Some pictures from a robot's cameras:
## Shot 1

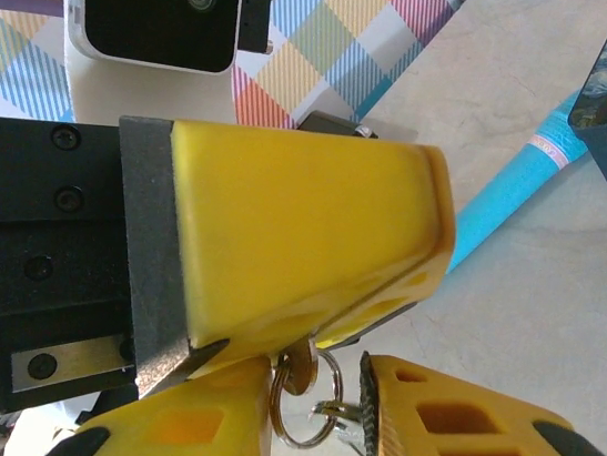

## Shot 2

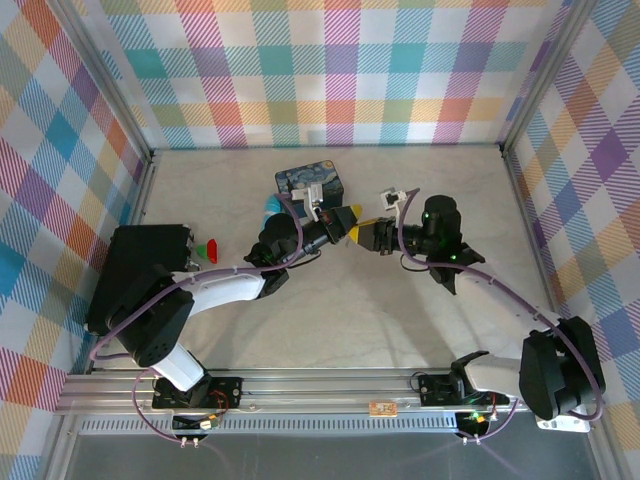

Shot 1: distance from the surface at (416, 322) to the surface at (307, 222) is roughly 36.3 centimeters
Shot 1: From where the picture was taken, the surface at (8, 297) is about 9.6 centimeters away.
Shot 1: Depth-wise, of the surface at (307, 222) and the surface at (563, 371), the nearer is the surface at (307, 222).
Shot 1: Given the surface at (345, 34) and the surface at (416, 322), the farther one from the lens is the surface at (345, 34).
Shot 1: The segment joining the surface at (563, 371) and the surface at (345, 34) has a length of 62.6 centimeters.
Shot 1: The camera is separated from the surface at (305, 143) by 6.0 centimeters.
